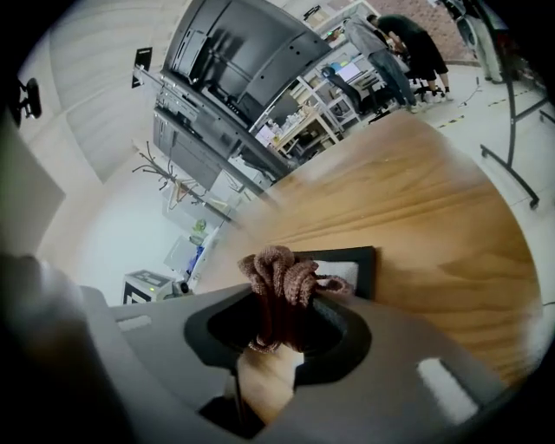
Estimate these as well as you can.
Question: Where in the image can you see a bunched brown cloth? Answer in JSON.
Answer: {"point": [278, 275]}

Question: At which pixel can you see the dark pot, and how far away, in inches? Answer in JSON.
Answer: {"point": null, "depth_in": null}

